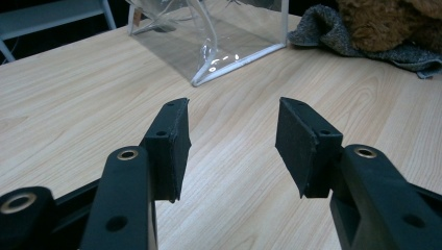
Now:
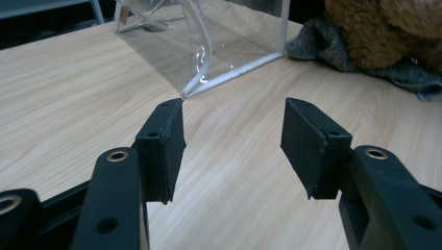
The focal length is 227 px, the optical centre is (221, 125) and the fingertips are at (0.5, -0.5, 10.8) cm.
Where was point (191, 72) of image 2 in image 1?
[199, 63]
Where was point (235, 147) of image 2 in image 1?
[240, 125]
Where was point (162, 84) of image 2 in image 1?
[173, 76]
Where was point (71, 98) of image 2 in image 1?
[94, 91]
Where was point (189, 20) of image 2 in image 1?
[197, 19]
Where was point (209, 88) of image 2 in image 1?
[216, 77]
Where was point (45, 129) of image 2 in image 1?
[73, 117]
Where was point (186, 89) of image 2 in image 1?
[195, 78]
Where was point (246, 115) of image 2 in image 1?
[251, 98]
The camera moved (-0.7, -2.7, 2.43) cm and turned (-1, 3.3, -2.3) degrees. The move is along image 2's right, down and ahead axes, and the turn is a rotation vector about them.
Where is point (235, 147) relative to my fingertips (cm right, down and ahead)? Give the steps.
Same point in image 1: (240, 125)
Lens distortion: small
Without the rotation = (240, 125) rotated by (1, -3.3, 2.3) degrees = (227, 122)
Parallax in y = 122 - 147 = -25 px
Pixels from centre = 122 - 125 = -3 px
Depth = (focal length × move down - pixels from centre × move ahead) / parallax = (227 × (-2.7) - (-3) × 2.43) / (-25) = (-612.9 - (-7.29)) / (-25) = -605.61 / (-25) = 24.2 cm
Right of the camera = (x - centre x) × depth / focal length = (235 - 221) × 24.2 / 227 = 1.5 cm
Down from the camera = (y - centre y) × depth / focal length = (147 - 125) × 24.2 / 227 = 2.3 cm
From the fingertips = (right, down, depth) - fingertips = (1.5, 2.3, 24.2) - (0.5, -0.5, 10.8) = (1.0, 2.8, 13.4) cm
Between the fingers? no
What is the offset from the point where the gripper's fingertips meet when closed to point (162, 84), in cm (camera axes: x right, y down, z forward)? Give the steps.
Same point in image 1: (173, 76)
Lens distortion: small
Without the rotation = (173, 76) rotated by (1, -3.3, 2.3) degrees = (161, 69)
Parallax in y = 69 - 84 = -15 px
Pixels from centre = 69 - 125 = -56 px
Depth = (focal length × move down - pixels from centre × move ahead) / parallax = (227 × (-2.7) - (-56) × 2.43) / (-15) = (-612.9 - (-136.08)) / (-15) = -476.82 / (-15) = 31.8 cm
Right of the camera = (x - centre x) × depth / focal length = (162 - 221) × 31.8 / 227 = -8.3 cm
Down from the camera = (y - centre y) × depth / focal length = (84 - 125) × 31.8 / 227 = -5.7 cm
From the fingertips = (right, down, depth) - fingertips = (-8.3, -5.7, 31.8) - (0.5, -0.5, 10.8) = (-8.8, -5.2, 21.0) cm
Between the fingers? no
